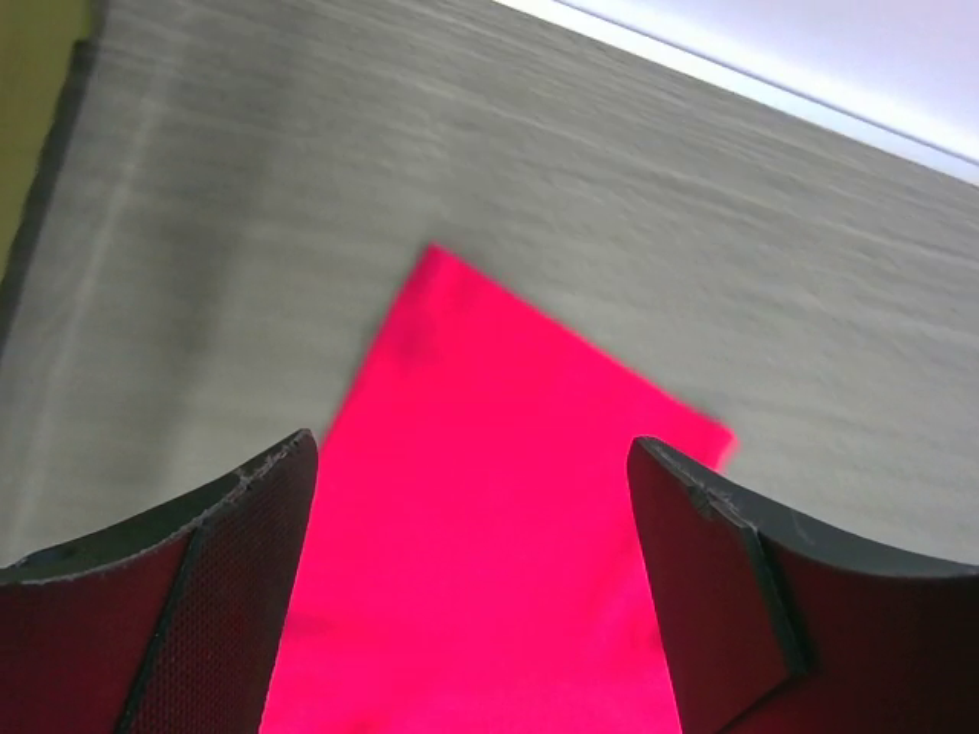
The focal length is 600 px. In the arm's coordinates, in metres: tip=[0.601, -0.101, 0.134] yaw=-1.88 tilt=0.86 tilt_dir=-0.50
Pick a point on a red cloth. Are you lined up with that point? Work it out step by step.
Red cloth: pixel (470, 597)
Spot straight below the gripper: (425, 404)
Offset right in the picture ≈ 0.019 m
Offset up in the picture ≈ -0.084 m
Picture right, in the arm's axes = (cos(yaw), sin(yaw)) = (cos(-1.88), sin(-1.88)) = (-0.304, -0.953)
Picture up, in the arm's axes = (-sin(yaw), cos(yaw)) = (0.953, -0.304)
Move = offset right × picture right + offset up × picture up = 0.019 × (-0.304, -0.953) + (-0.084) × (0.953, -0.304) = (-0.086, 0.007) m
Target = tip + move = (0.601, -0.101) + (-0.086, 0.007) = (0.515, -0.094) m
Length of the move = √((-0.086)² + 0.007²) = 0.086 m
Lined up (within 0.02 m)? 0.086 ≥ 0.02, so no
